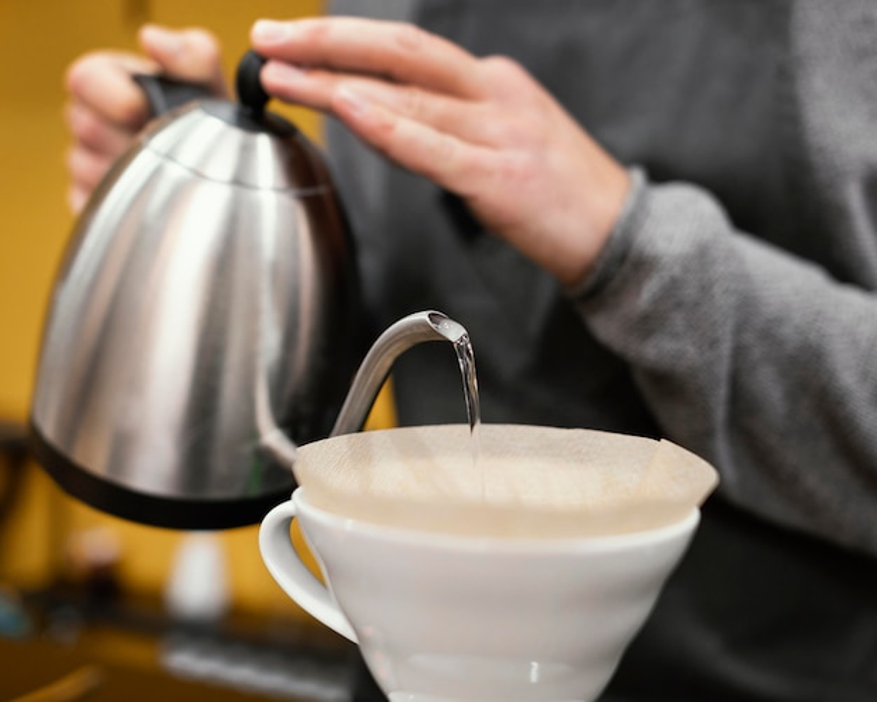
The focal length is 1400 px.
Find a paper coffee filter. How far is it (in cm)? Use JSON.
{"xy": [505, 479], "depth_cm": 44.8}
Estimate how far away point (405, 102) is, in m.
0.74
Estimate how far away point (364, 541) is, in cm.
43.2
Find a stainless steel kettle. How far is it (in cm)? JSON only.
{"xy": [208, 320], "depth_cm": 62.2}
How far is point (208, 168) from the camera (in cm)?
65.2
